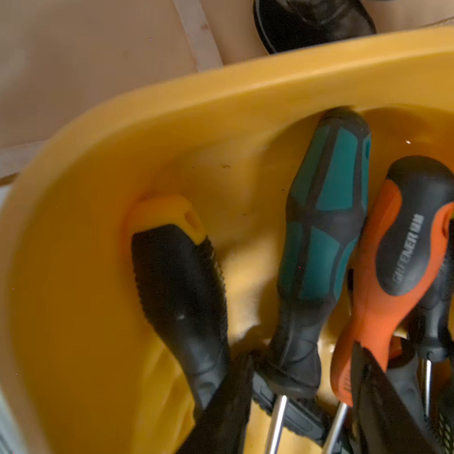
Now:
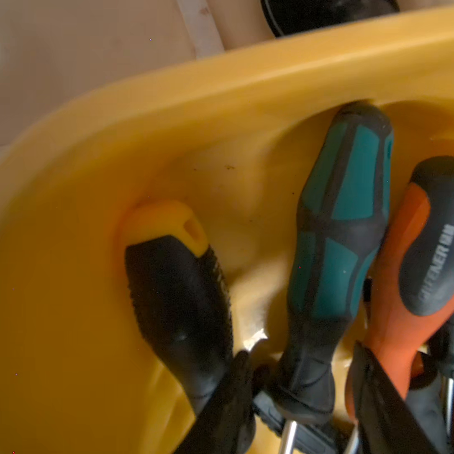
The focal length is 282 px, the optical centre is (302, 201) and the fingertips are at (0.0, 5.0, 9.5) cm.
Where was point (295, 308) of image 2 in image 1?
[284, 291]
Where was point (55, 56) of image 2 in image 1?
[72, 65]
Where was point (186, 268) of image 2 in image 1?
[186, 254]
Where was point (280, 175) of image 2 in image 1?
[272, 174]
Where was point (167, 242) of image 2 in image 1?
[169, 230]
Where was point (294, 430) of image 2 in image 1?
[283, 407]
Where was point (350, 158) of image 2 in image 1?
[333, 157]
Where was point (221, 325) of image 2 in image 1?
[217, 307]
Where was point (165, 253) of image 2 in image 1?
[168, 240]
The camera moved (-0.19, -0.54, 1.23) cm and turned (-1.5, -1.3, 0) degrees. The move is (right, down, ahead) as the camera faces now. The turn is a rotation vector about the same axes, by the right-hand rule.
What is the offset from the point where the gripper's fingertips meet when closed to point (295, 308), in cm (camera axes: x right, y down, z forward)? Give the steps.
Same point in image 1: (284, 291)
Lens distortion: small
With the camera's turn undone = (284, 291) rotated by (1.5, 1.3, 0) degrees = (291, 283)
Disparity in y = 283 − 308 = -25 px
Pixels from centre = 283 − 201 = 82 px
Depth = (focal length × move down − pixels from centre × move ahead) / disparity = (282 × (-0.54) − 82 × 1.23) / (-25) = (-152.28 − 100.86) / (-25) = -253.14 / (-25) = 10.1 cm
Right of the camera ≈ -0.3 cm
Down from the camera ≈ 3.6 cm
From the fingertips = (right, down, depth) − fingertips = (-0.3, 3.6, 10.1) − (0.0, 5.0, 9.5) = (-0.3, -1.4, 0.6) cm
Is that point where the fingertips would close? maybe
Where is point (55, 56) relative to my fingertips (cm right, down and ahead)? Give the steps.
Same point in image 1: (72, 65)
Lens distortion: small
With the camera's turn undone = (72, 65) rotated by (1.5, 1.3, 0) degrees = (80, 58)
Disparity in x = 80 − 55 = 25 px
Pixels from centre = 80 − 302 = -222 px
Depth = (focal length × move right − pixels from centre × move ahead) / disparity = (282 × (-0.19) − (-222) × 1.23) / 25 = (-53.58 − (-273.06)) / 25 = 219.48 / 25 = 8.8 cm
Right of the camera ≈ -7.7 cm
Down from the camera ≈ -4.2 cm
From the fingertips = (right, down, depth) − fingertips = (-7.7, -4.2, 8.8) − (0.0, 5.0, 9.5) = (-7.7, -9.2, -0.7) cm
Is that point where the fingertips would close? no
